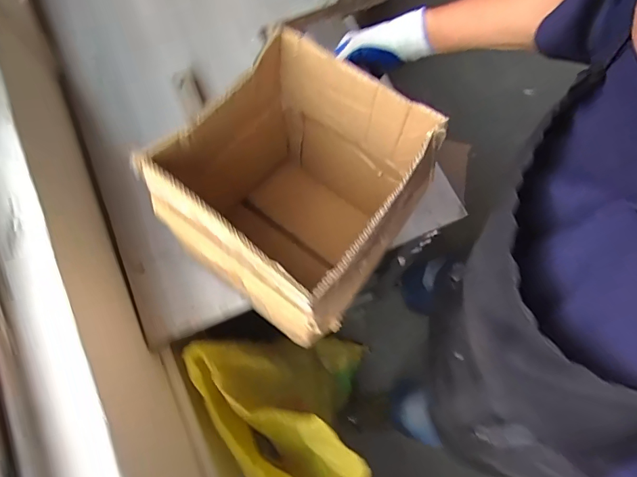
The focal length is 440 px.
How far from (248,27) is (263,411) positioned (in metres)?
0.99

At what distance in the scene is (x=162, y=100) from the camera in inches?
48.31

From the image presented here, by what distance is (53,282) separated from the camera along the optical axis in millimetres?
582

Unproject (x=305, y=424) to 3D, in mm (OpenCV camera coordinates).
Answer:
(-24, 343, 797)

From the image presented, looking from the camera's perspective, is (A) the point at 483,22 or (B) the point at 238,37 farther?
(B) the point at 238,37

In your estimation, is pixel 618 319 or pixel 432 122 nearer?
pixel 618 319

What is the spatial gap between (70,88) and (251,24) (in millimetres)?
500

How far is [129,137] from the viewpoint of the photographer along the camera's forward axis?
1.23 m

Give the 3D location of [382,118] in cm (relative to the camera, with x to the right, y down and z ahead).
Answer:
(7.8, -14.8, 55.4)

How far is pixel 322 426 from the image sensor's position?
2.616 ft

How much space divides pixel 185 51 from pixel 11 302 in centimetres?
85.7

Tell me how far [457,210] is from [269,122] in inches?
14.44

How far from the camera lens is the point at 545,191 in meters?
0.28

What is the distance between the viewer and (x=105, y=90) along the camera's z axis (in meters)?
1.11

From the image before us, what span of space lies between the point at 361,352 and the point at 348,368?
6.6 centimetres

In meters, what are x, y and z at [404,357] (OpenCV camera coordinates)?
(0.273, 0.382, 1.409)

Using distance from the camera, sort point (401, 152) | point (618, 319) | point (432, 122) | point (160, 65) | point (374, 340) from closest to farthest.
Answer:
1. point (618, 319)
2. point (432, 122)
3. point (401, 152)
4. point (160, 65)
5. point (374, 340)

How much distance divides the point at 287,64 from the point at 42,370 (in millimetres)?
496

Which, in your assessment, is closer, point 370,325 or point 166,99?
point 166,99

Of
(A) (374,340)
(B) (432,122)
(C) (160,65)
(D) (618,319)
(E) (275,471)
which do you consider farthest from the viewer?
(A) (374,340)

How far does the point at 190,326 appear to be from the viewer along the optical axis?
72.4cm

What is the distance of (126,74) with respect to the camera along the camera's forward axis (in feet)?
3.67

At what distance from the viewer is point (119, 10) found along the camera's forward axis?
1033 mm
